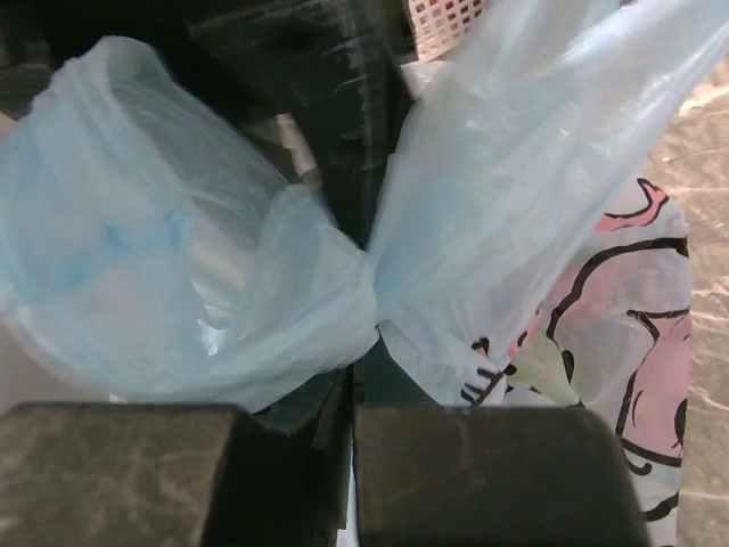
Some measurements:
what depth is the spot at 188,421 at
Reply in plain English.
The spot at 188,421 is at a depth of 0.033 m.

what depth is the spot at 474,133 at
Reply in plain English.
The spot at 474,133 is at a depth of 0.101 m.

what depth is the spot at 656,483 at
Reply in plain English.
The spot at 656,483 is at a depth of 0.223 m.

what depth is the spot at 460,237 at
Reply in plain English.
The spot at 460,237 is at a depth of 0.102 m.

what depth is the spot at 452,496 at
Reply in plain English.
The spot at 452,496 is at a depth of 0.030 m.

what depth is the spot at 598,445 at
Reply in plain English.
The spot at 598,445 is at a depth of 0.032 m.

